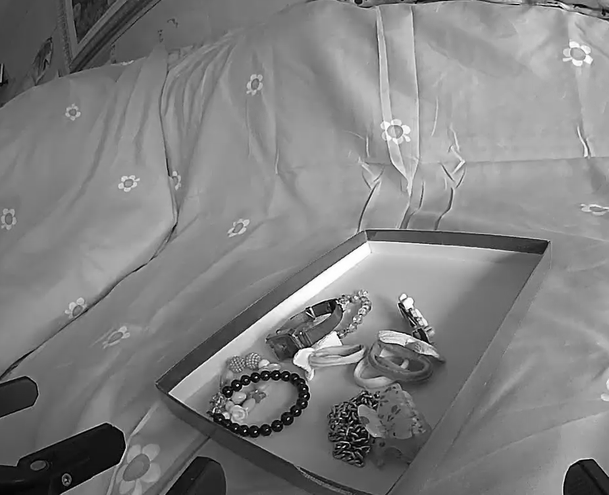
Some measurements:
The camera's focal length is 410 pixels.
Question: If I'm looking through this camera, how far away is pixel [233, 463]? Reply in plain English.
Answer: Depth: 214 millimetres.

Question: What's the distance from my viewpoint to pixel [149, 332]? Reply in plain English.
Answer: That's 488 millimetres.

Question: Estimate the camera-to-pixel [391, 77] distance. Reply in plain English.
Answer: Depth: 629 millimetres.

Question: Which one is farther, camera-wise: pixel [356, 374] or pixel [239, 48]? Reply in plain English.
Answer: Pixel [239, 48] is farther.

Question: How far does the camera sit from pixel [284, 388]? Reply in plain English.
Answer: Depth: 273 millimetres.

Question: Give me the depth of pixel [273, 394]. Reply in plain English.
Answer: Its depth is about 270 millimetres.

